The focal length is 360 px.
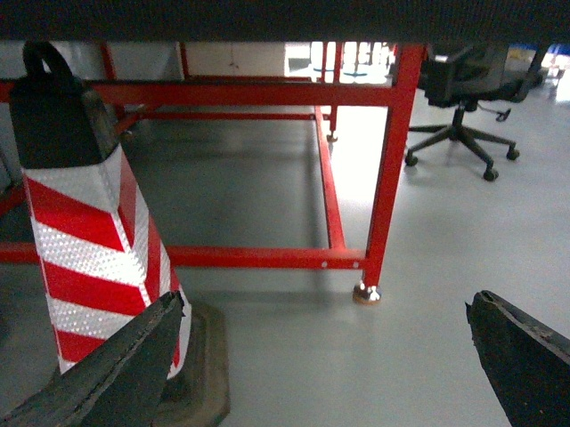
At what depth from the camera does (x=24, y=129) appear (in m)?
0.454

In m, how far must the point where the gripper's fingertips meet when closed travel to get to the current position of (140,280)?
0.533

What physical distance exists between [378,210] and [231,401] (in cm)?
51.7

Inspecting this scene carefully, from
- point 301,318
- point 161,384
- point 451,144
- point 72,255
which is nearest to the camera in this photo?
point 161,384

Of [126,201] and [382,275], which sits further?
[382,275]

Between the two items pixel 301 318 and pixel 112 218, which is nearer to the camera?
pixel 112 218

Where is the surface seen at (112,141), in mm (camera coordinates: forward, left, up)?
(538, 271, 120)

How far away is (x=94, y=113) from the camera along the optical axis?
490mm

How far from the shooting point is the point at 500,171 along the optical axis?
1.682 meters

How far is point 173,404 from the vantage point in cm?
67.8

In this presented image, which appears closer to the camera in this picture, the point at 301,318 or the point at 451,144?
the point at 301,318

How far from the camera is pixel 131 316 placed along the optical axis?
585 millimetres

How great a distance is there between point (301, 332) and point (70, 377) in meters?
0.852

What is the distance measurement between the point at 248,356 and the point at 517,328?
801mm

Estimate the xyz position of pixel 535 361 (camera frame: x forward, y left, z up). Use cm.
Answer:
(7.6, -5.2, -3.0)

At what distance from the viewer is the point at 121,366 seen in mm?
70

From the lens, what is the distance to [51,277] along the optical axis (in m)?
0.534

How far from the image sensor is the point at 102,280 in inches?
21.66

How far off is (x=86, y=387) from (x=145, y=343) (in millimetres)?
15

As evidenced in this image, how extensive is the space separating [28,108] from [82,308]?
12.00 inches

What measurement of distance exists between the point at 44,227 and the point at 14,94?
17.8cm

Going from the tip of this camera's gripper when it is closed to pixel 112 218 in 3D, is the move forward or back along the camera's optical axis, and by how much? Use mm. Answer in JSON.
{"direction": "forward", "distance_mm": 415}

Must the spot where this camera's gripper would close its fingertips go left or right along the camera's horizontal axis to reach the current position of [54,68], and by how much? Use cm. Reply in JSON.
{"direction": "left", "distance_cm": 30.6}

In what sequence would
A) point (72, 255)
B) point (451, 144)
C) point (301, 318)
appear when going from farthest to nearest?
point (451, 144) → point (301, 318) → point (72, 255)

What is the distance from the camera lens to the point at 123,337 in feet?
0.255

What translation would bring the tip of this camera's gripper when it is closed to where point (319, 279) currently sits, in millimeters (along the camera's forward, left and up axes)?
(936, -72, -149)

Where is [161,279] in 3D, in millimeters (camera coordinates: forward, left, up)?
(649, 237, -108)
